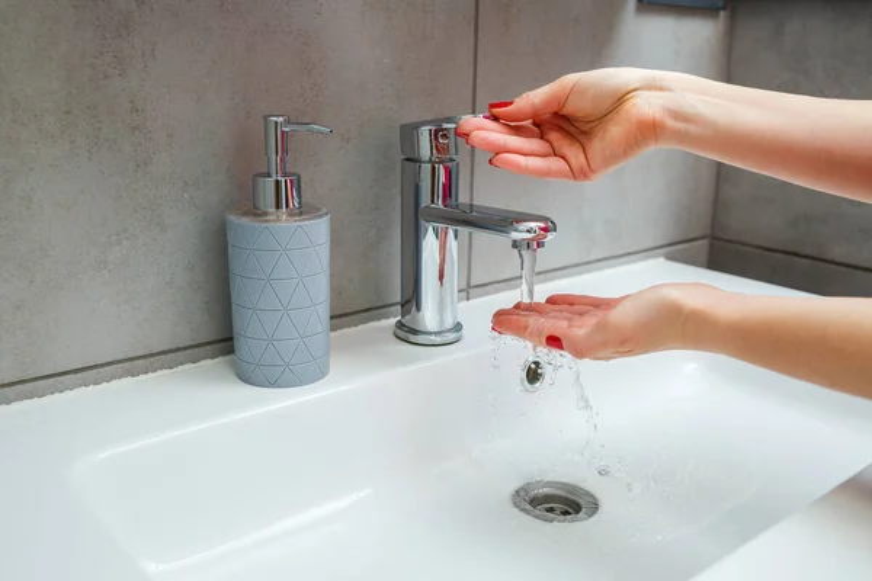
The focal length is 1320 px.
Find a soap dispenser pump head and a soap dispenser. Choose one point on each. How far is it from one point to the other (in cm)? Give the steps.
Soap dispenser pump head: at (276, 173), depth: about 87.1 cm
Soap dispenser: at (279, 272), depth: about 86.5 cm
Offset in the image plane: about 6.6 cm
Depth offset = 87.1 - 86.5 = 0.6 cm
Straight-line distance = sqrt(offset in the image plane^2 + depth offset^2) = sqrt(6.6^2 + 0.6^2) = 6.6 cm
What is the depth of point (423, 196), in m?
0.955
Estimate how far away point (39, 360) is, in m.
0.858
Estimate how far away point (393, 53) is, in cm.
97.2
